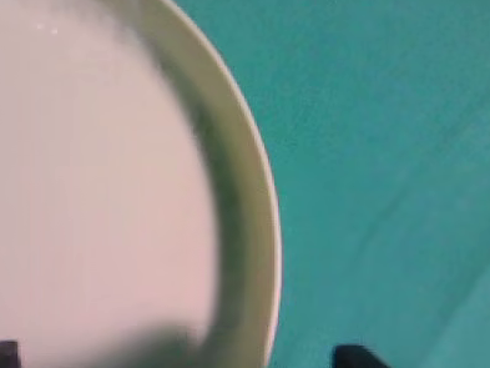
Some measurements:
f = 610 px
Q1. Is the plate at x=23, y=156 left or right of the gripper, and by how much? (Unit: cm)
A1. Left by 4.4 centimeters

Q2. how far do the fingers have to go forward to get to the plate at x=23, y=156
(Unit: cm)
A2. About 7.4 centimeters

